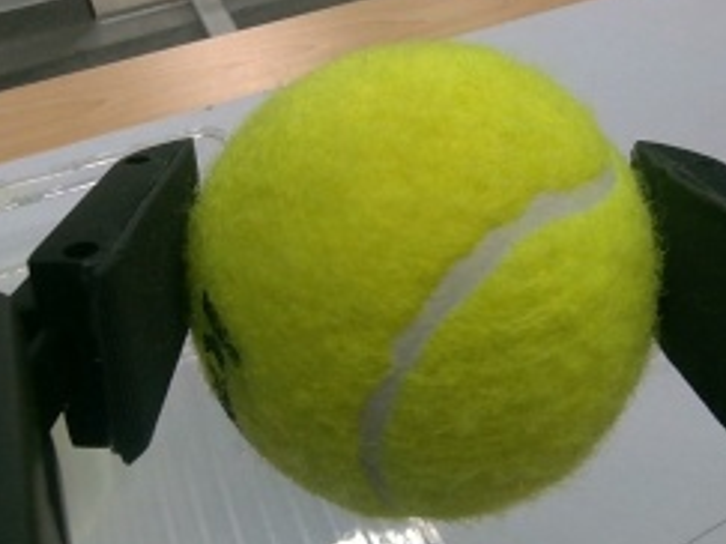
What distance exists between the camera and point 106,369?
0.078 m

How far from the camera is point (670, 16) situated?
430 millimetres

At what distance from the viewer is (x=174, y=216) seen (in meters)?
0.096

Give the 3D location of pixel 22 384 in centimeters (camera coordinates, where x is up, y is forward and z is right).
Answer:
(-1.1, 6.4, -3.4)

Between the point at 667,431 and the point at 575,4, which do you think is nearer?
the point at 667,431

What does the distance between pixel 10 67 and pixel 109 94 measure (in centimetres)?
138.6

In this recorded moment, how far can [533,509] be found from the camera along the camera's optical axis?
230mm

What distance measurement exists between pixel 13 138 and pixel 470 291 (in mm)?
397

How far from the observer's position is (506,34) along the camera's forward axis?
0.416 metres

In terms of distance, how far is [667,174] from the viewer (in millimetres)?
97

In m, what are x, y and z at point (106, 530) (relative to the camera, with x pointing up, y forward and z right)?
(-0.088, 0.225, -0.088)

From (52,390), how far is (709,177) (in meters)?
0.093

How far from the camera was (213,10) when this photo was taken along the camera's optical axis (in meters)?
1.641

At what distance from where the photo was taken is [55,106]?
1.340 ft

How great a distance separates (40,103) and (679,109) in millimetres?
391

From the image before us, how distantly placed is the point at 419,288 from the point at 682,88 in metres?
0.377

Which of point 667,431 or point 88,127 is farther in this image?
point 88,127

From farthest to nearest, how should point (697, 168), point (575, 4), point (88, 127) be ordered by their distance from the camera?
point (575, 4) > point (88, 127) > point (697, 168)

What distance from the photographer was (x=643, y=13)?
0.432 meters

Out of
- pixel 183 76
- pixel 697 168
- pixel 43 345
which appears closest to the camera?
pixel 43 345

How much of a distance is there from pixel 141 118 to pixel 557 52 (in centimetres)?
26.4

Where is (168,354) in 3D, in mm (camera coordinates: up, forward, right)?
(-12, 95, -28)

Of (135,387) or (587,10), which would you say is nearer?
(135,387)
